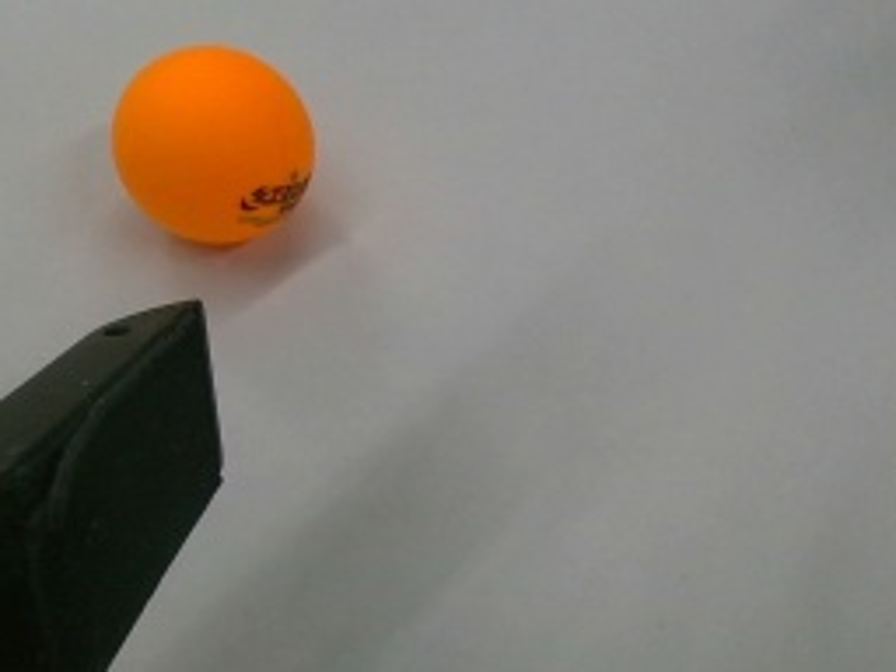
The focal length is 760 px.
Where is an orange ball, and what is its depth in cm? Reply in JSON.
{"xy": [211, 127], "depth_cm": 14.4}
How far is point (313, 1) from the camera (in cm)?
21.5
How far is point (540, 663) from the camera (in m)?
0.14
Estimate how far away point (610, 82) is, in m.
0.22
